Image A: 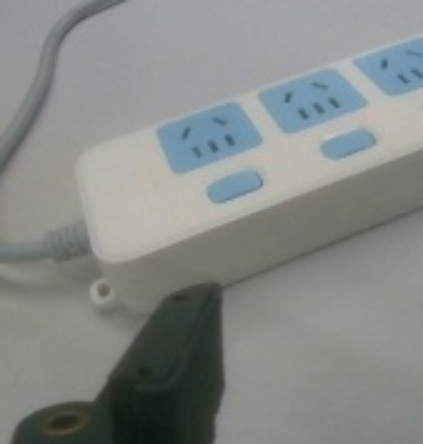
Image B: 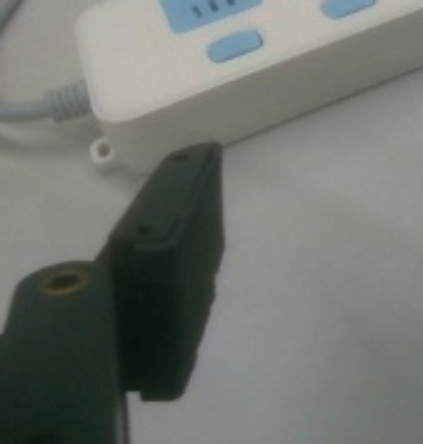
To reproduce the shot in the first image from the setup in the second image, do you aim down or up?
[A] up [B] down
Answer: A
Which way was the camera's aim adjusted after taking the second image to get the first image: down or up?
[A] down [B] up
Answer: B
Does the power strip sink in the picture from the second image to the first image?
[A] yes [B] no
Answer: A
